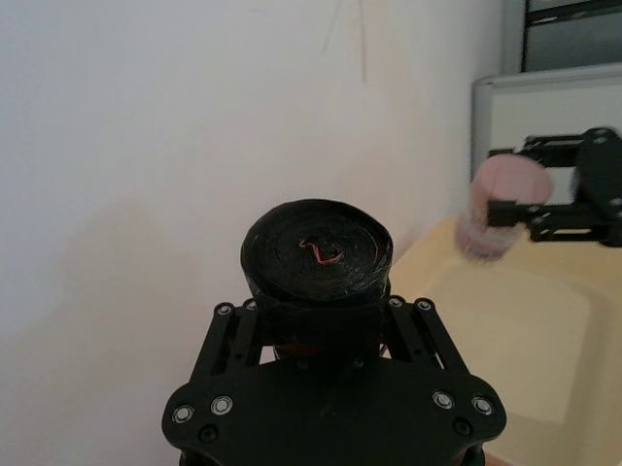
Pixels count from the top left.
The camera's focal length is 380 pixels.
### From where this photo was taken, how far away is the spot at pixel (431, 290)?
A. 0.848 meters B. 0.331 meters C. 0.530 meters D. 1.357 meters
C. 0.530 meters

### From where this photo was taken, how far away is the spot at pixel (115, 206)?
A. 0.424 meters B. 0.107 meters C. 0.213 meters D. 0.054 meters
C. 0.213 meters

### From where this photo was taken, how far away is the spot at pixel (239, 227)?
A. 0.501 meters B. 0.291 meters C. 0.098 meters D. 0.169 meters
B. 0.291 meters

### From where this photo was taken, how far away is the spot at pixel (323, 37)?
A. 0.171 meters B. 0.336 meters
B. 0.336 meters

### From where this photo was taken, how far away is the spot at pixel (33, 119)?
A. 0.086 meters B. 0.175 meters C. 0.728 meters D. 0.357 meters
B. 0.175 meters

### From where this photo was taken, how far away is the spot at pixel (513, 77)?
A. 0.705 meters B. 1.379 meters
A. 0.705 meters

